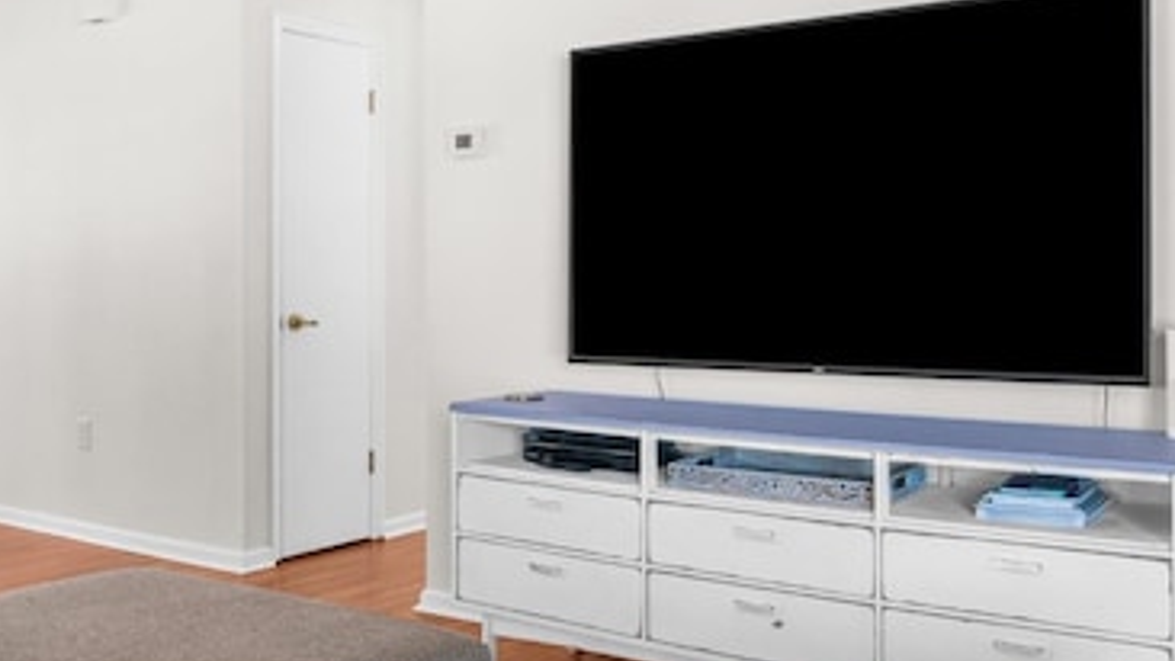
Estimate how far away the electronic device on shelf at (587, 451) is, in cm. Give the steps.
Endpoints: (520, 446), (639, 458)
Physical size ≈ 30.7 cm
Size in pixels = √((639 - 520)² + (458 - 446)²) = 120 px
Focal length ≈ 1270 px
Depth = focal length · physical size / size in pixels = 1270 · 30.7 / 120 = 324.9 cm
